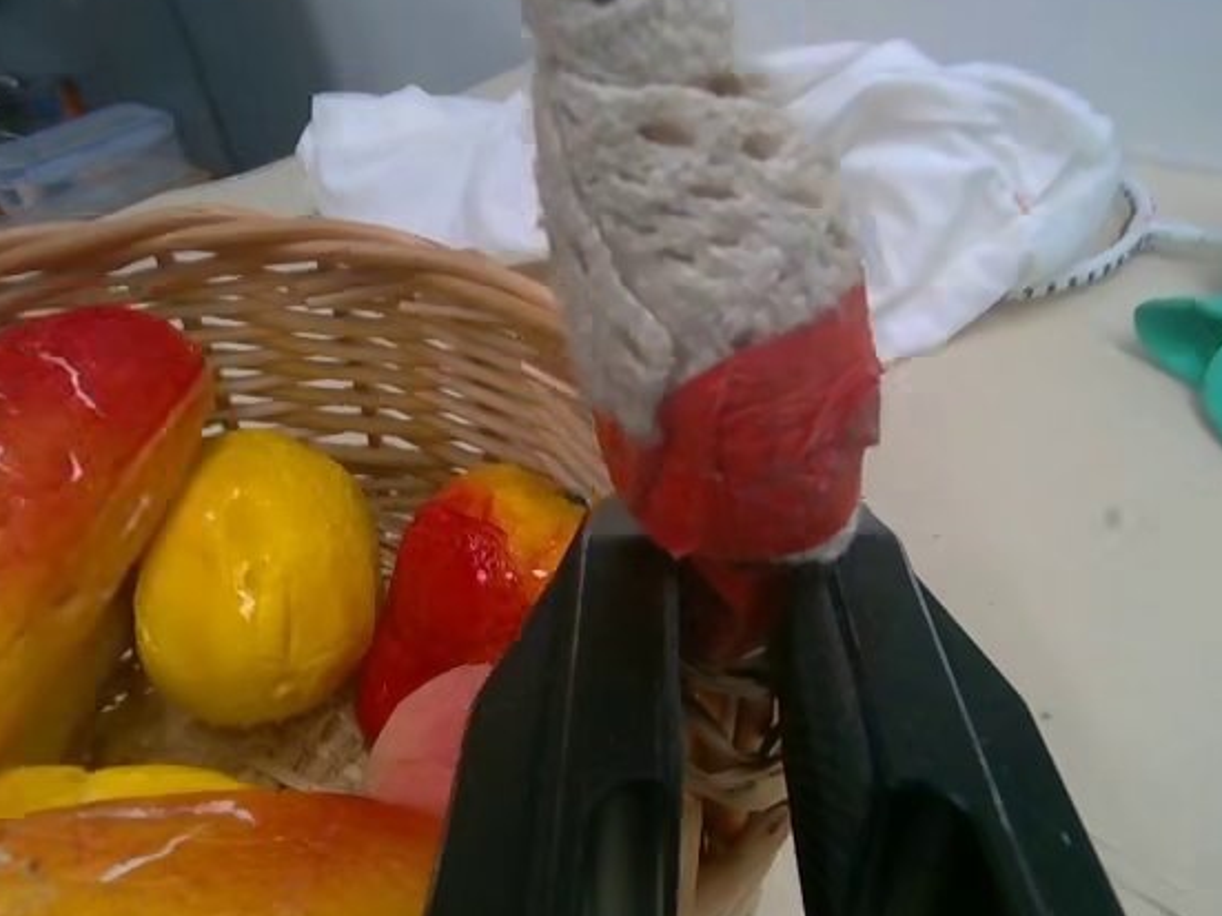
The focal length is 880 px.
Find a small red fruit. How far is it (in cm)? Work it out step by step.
Location: (455, 579)
Edges: (374, 737), (526, 471)
Size in the image = √((526 - 374)² + (737 - 471)²) = 306 px
Physical size ≈ 7.4 cm
Depth = focal length · physical size / size in the image = 880 · 7.4 / 306 = 21.3 cm
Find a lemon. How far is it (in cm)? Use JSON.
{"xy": [258, 573], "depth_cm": 19.4}
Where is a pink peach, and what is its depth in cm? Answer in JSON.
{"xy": [426, 744], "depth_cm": 15.1}
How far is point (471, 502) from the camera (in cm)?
19.9
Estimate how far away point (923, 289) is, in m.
0.371
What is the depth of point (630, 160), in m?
0.062
